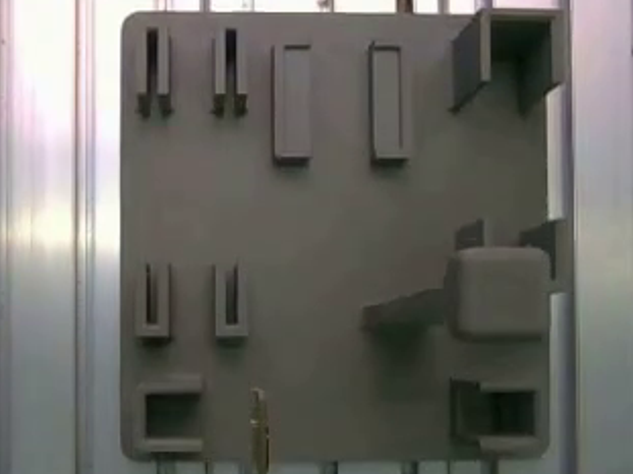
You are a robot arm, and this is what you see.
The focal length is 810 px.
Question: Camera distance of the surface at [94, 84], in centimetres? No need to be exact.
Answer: 40

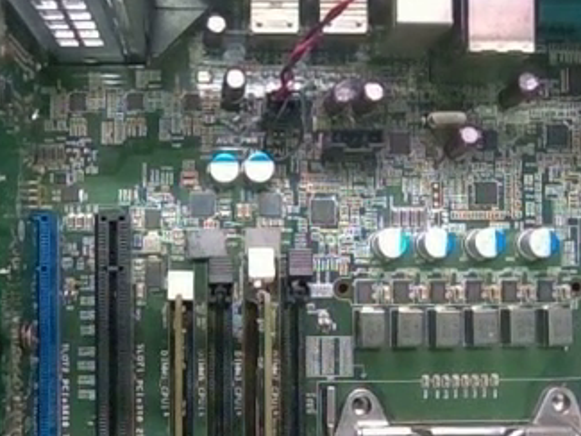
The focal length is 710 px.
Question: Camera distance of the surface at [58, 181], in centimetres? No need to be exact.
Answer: 19

